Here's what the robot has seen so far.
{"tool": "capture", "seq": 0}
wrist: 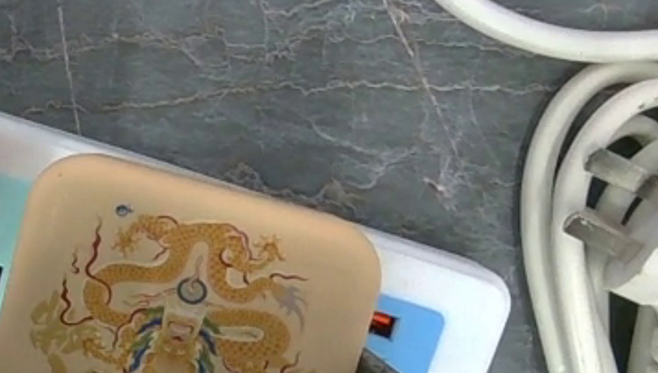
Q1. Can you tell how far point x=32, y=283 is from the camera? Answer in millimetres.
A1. About 114 mm.

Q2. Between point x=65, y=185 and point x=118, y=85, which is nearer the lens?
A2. Point x=65, y=185.

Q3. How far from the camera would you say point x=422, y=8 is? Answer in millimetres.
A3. About 213 mm.

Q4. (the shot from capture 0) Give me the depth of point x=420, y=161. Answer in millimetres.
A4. About 215 mm.

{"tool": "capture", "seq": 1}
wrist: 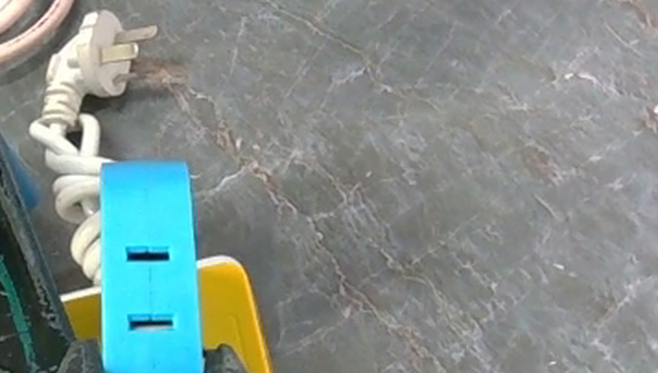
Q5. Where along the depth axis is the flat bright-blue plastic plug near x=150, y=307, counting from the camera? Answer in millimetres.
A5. About 127 mm.

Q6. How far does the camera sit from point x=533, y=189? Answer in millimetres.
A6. About 303 mm.

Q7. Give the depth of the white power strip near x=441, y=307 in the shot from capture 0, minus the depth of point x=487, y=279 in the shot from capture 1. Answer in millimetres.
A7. -99 mm.

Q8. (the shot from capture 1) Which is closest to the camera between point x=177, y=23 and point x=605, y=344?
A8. Point x=605, y=344.

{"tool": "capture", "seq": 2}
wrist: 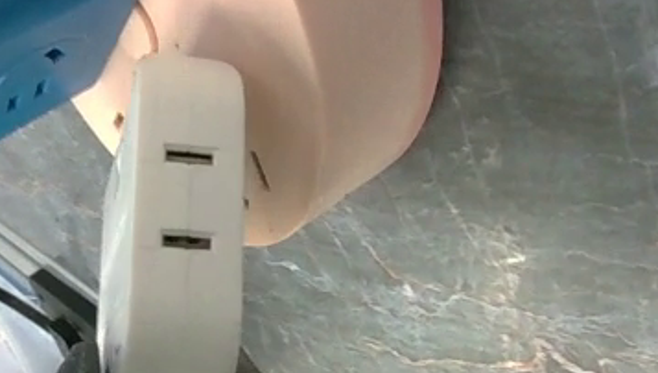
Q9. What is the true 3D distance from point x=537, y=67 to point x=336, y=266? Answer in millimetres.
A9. About 89 mm.

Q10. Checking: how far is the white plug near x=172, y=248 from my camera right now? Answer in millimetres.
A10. About 119 mm.

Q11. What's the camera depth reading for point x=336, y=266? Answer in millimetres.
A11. About 208 mm.

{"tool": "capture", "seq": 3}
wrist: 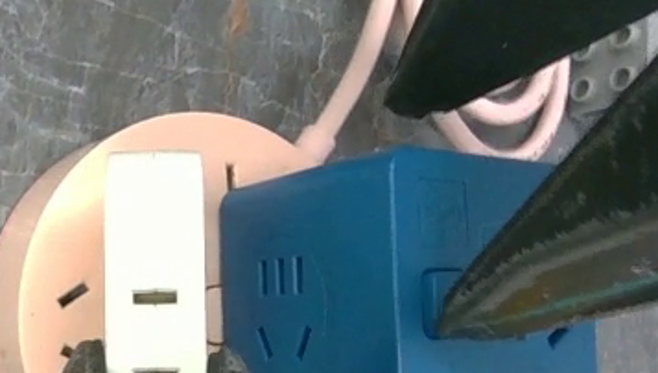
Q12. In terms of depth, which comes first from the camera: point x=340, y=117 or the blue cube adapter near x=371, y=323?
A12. The blue cube adapter near x=371, y=323.

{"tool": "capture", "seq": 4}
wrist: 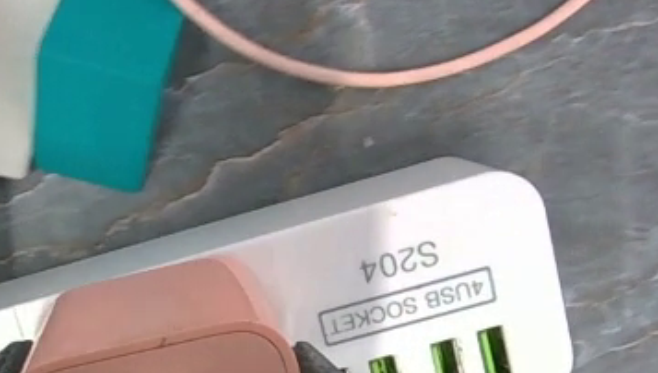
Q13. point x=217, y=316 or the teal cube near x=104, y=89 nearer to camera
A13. Point x=217, y=316.

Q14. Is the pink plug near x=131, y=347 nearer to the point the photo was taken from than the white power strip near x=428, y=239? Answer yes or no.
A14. Yes.

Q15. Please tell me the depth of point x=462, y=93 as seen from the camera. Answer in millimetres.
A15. About 189 mm.

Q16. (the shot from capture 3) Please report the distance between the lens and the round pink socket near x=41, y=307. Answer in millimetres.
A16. About 163 mm.

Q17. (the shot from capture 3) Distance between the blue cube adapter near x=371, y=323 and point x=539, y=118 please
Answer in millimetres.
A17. About 188 mm.

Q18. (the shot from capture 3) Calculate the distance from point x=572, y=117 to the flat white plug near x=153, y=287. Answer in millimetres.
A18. About 243 mm.

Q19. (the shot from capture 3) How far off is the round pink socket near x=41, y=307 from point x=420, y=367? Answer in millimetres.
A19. About 80 mm.

